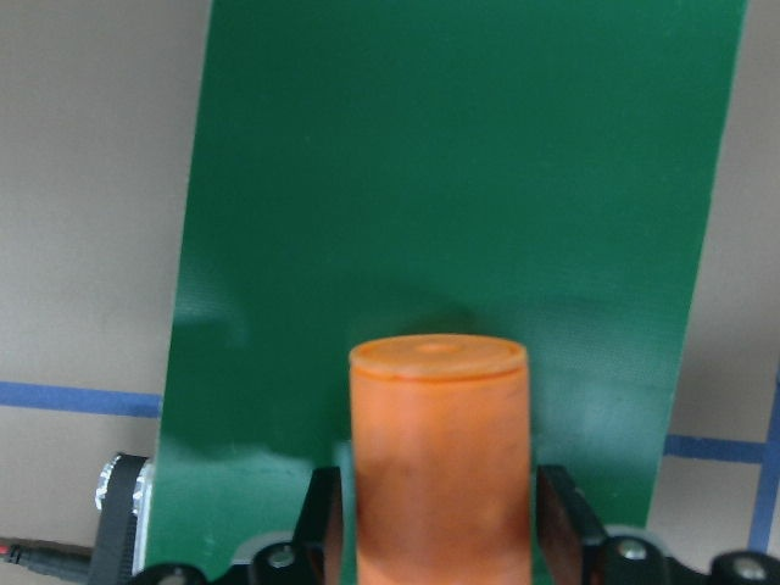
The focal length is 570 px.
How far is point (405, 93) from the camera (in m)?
0.157
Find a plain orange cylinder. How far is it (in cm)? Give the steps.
Pixel: (440, 401)
Edges: (355, 462), (528, 458)
Size in the image = sqrt((528 - 355)^2 + (462 - 458)^2) = 173 px
True size ≈ 4.4 cm
Distance = focal length * true size / size in the image = 570 * 4.4 / 173 = 14.5 cm
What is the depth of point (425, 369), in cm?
13.3
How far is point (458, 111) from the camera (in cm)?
15.8
